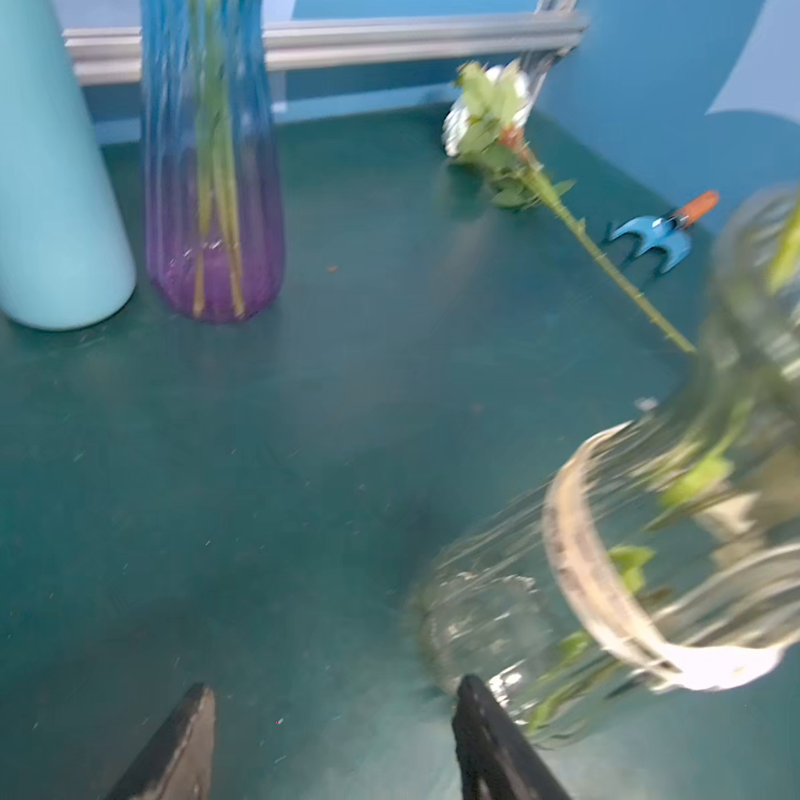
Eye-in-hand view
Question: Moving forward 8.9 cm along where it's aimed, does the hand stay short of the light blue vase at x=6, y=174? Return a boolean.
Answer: True

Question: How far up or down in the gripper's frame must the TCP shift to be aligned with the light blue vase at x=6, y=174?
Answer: Up 9.1 cm

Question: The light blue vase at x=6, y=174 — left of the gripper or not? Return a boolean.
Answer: True

